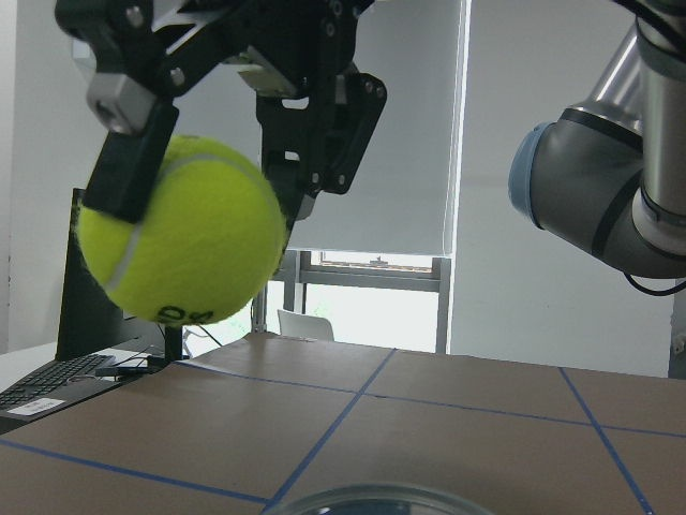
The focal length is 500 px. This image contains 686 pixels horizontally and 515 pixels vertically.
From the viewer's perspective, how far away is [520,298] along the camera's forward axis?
2403mm

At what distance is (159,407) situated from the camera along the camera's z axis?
788 millimetres

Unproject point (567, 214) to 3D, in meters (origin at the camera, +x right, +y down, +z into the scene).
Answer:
(0.182, -0.037, 0.404)

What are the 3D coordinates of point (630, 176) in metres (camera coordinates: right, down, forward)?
(0.215, -0.062, 0.371)

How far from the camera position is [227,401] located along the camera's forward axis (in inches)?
32.82

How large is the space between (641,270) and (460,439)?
0.442m

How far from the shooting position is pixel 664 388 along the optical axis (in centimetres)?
106.1

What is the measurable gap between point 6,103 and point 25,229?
0.515 m

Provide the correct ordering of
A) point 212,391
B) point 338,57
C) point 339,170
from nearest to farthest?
point 338,57, point 339,170, point 212,391

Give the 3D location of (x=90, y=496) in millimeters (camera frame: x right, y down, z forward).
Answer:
(-267, 250, 524)

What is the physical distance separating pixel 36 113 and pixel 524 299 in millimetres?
2357

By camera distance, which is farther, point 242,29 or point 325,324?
point 325,324

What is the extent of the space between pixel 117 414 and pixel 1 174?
175.4cm

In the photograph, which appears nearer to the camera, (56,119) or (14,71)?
(14,71)

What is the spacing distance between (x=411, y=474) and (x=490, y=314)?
193.8cm

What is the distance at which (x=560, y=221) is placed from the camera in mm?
412

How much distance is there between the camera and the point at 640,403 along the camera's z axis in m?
0.949

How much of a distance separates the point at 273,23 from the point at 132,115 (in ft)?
0.235

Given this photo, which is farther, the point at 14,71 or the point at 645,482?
the point at 14,71

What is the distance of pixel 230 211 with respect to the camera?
0.191 meters

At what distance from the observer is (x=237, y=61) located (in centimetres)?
19.7

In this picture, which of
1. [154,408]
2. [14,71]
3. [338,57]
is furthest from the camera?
[14,71]

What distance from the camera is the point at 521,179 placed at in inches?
16.85
